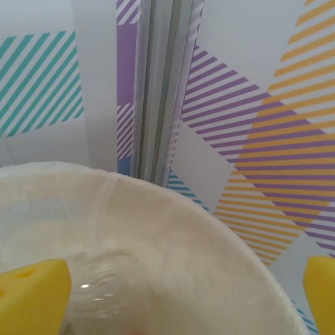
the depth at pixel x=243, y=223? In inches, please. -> Depth: 11.7 in.
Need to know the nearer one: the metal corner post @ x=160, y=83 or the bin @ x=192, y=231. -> The nearer one is the bin.
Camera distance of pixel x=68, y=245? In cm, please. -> I'd estimate 21.2 cm.
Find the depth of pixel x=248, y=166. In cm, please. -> Roughly 26.0 cm.
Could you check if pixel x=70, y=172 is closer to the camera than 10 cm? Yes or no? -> no
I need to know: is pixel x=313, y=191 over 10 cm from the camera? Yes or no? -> yes
